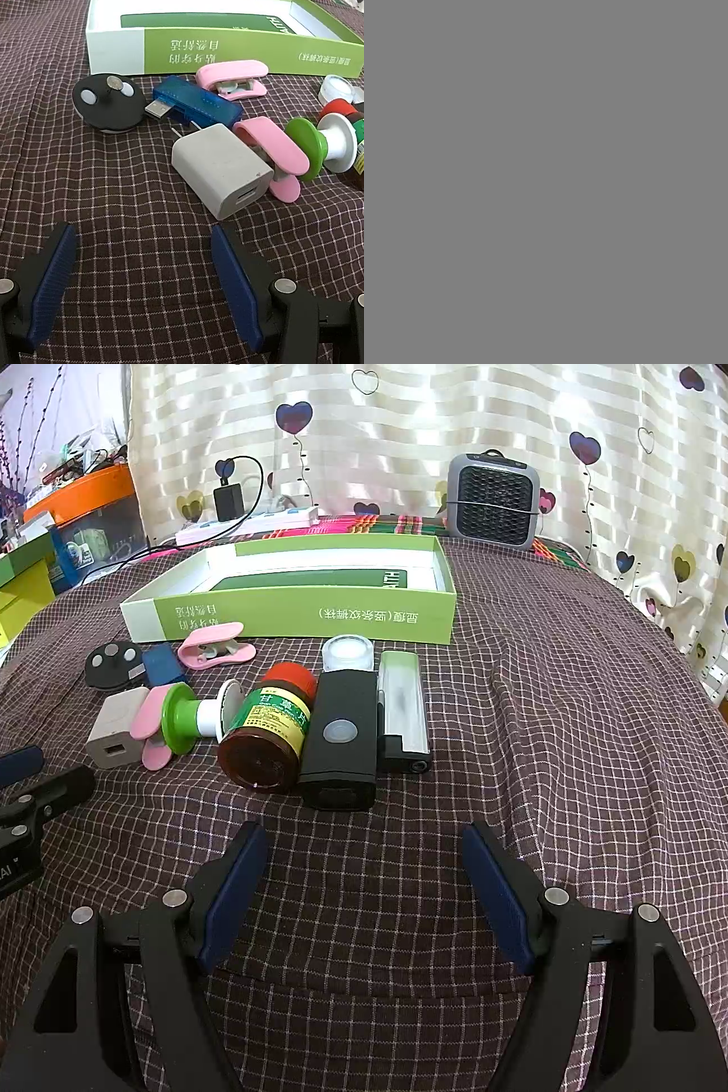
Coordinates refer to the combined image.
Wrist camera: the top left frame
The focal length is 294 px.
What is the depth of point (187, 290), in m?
0.105
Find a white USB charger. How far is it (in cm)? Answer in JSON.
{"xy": [220, 176], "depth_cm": 12.2}
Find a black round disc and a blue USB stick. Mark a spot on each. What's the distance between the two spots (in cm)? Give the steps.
Black round disc: pixel (108, 102), depth ≈ 16.4 cm
Blue USB stick: pixel (199, 102), depth ≈ 16.4 cm
Difference across the image ≈ 5.2 cm
Depth difference = 16.4 - 16.4 = 0.0 cm
Total distance = sqrt(difference across the image^2 + depth difference^2) = sqrt(5.2^2 + 0.0^2) = 5.2 cm
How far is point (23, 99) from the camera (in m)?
0.190
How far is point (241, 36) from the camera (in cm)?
18.3
